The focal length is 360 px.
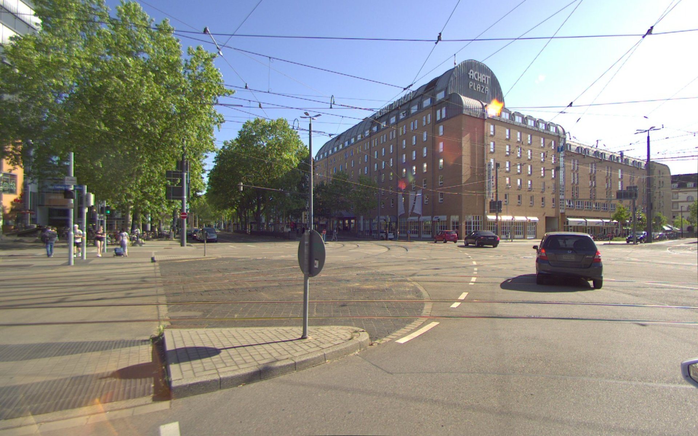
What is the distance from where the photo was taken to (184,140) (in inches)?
1334

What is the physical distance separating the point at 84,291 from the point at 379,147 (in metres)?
73.7

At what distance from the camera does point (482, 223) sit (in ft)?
195

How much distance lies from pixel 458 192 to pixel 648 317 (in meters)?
52.1

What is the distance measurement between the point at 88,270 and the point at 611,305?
15399mm

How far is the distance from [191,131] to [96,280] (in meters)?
22.3

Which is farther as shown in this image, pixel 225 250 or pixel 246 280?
pixel 225 250

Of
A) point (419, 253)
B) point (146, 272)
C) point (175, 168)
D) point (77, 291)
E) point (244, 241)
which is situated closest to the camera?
point (77, 291)

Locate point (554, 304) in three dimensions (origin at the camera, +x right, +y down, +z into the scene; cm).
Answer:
(428, 170, 755)

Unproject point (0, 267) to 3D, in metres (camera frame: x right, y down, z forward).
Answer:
(-12.74, 1.65, 12.98)

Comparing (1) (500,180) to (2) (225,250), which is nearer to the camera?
(2) (225,250)

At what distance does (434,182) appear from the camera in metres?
62.1

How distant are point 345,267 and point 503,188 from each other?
184ft

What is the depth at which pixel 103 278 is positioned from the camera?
1078 cm

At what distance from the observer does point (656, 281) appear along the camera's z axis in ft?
35.3

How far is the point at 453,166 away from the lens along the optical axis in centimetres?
5785

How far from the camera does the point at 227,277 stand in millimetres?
11160

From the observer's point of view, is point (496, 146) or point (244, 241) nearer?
point (244, 241)

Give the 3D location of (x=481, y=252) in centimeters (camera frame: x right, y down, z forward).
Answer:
(794, 188, 2192)

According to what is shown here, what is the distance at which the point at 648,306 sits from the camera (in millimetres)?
7484

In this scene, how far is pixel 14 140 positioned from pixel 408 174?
5615 cm

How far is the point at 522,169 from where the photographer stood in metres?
65.9

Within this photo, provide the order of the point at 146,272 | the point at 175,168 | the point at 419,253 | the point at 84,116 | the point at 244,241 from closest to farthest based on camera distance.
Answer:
the point at 146,272 < the point at 419,253 < the point at 84,116 < the point at 175,168 < the point at 244,241
